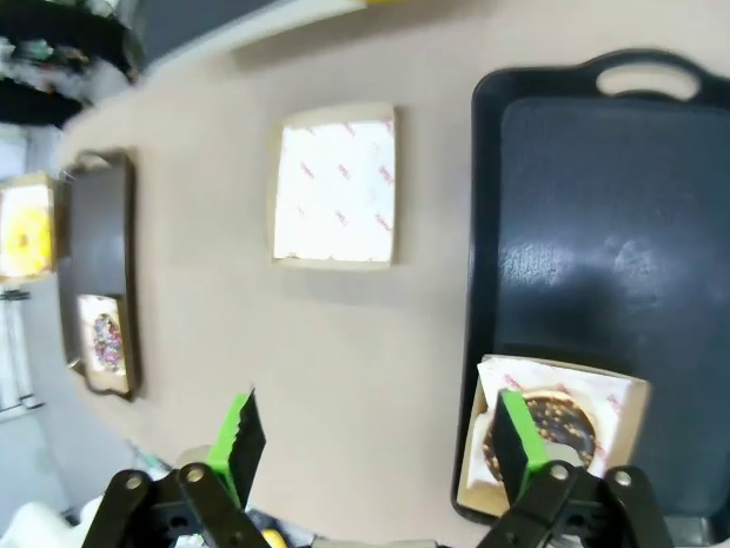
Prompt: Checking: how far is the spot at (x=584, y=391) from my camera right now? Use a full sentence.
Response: From the lens, the spot at (x=584, y=391) is about 11.3 in away.

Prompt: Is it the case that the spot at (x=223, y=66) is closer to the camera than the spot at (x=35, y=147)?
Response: yes

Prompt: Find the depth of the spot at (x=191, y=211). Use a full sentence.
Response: In this image, the depth of the spot at (x=191, y=211) is roughly 19.8 in.

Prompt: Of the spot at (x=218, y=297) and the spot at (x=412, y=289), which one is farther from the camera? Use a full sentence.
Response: Of the spot at (x=412, y=289) and the spot at (x=218, y=297), the more remote from the camera is the spot at (x=218, y=297).

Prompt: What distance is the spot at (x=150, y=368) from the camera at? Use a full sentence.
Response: The estimated depth of the spot at (x=150, y=368) from the camera is 22.8 in.

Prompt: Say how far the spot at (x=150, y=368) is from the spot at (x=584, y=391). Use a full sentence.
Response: Taking depth into account, the spot at (x=150, y=368) and the spot at (x=584, y=391) are 22.6 in apart.

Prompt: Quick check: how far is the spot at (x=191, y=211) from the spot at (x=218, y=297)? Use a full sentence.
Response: The spot at (x=191, y=211) and the spot at (x=218, y=297) are 4.6 in apart.

